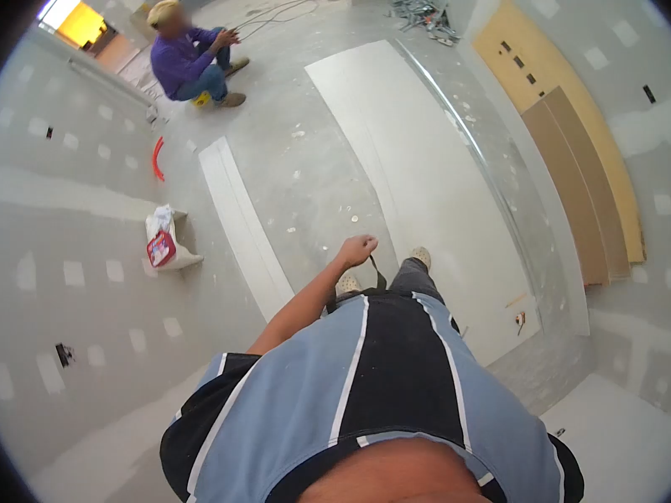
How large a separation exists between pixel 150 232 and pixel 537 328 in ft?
7.926

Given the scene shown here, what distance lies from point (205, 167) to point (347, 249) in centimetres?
136.6

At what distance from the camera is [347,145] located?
4.621ft

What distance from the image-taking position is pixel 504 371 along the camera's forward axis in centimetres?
111.6

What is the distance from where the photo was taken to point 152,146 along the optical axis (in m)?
1.426

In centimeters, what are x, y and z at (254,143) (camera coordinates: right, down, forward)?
(-50.5, -67.0, 145.1)

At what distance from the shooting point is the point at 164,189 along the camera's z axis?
145.4 centimetres

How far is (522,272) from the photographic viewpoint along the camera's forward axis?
127.5 cm

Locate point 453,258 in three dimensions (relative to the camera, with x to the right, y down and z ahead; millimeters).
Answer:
(657, 34, 1333)

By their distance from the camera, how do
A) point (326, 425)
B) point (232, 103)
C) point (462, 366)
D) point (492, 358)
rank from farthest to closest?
point (232, 103), point (492, 358), point (462, 366), point (326, 425)

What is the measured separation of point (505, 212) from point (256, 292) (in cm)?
157.7

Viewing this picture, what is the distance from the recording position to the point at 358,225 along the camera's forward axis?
4.626ft

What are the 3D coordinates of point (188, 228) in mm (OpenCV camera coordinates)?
(-959, -153, 1485)

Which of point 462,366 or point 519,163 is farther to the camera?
point 519,163

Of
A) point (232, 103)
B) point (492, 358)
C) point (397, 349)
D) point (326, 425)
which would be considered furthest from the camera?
point (232, 103)

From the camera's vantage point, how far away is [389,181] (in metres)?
1.383

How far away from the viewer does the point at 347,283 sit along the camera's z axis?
136.5cm

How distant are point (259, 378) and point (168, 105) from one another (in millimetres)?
2184

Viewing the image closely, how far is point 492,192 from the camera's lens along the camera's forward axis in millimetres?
1310

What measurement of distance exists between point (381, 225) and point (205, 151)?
1250 mm

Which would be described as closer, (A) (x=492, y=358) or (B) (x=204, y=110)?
(A) (x=492, y=358)

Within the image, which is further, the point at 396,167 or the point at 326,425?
the point at 396,167

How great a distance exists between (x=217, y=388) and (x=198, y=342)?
1428 mm
